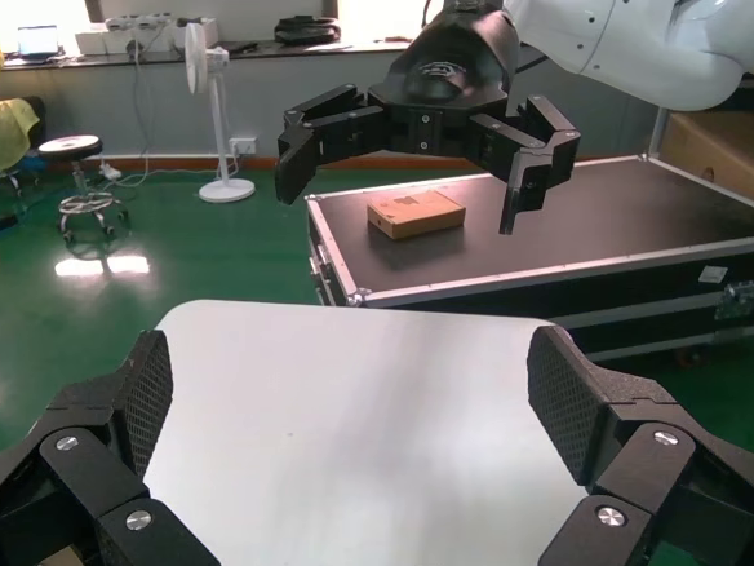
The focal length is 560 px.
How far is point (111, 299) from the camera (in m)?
2.44
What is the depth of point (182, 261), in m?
2.71
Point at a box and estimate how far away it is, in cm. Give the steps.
Pixel: (408, 216)
Opposite edges: (372, 224), (457, 204)
Apparent size = √((457 − 372)² + (224 − 204)²) = 87 px
Real size ≈ 27.1 cm
Distance from the camera = focal length × real size / apparent size = 560 × 27.1 / 87 = 174.4 cm
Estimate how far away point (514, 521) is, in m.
0.51
